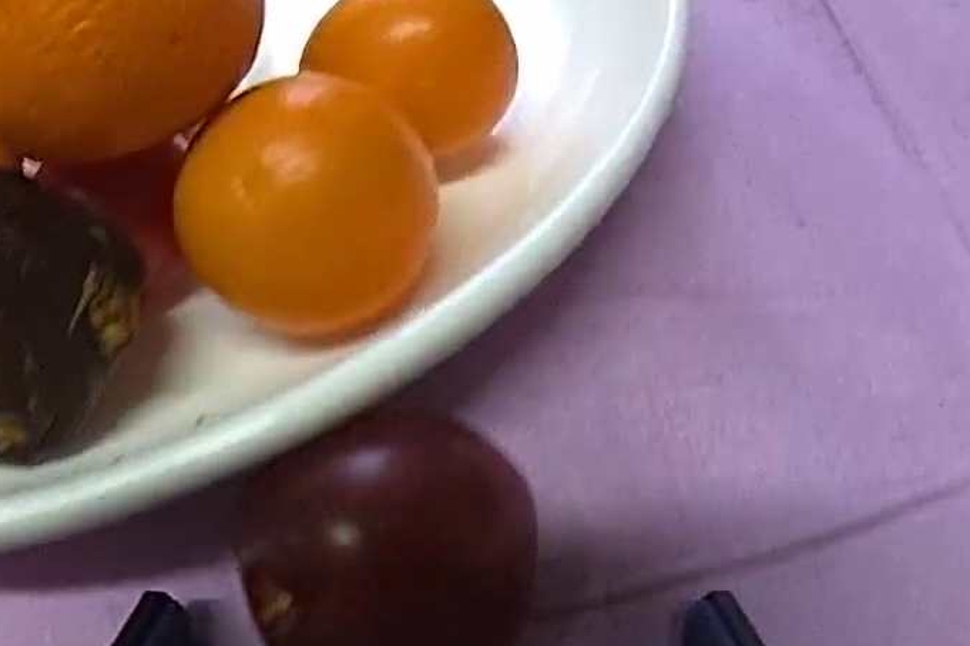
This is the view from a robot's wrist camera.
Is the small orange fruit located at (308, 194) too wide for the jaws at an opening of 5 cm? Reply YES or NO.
NO.

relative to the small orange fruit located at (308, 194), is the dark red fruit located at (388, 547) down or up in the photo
Down.

